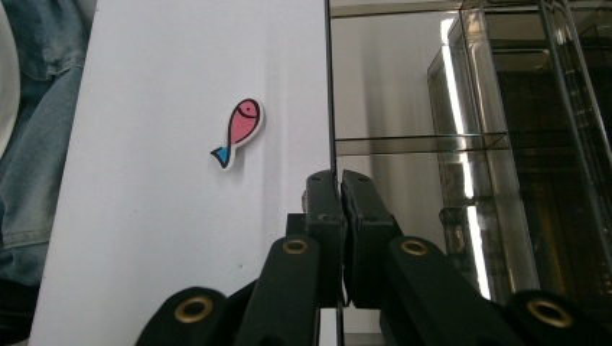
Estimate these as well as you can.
pixel (406, 251) z-depth - 7.0 cm
excess range of the box located at (387, 81) relative to pixel (365, 273) - 14.3 cm
real distance pixel (388, 29) to the box located at (387, 81) - 4.4 cm
further back: pixel (334, 232) or pixel (62, 72) - pixel (62, 72)
farther target (pixel (388, 29), pixel (185, 218)) - pixel (388, 29)
depth reading for pixel (98, 82) - 22.8 cm
pixel (185, 218) to pixel (334, 232) dist - 14.8 cm
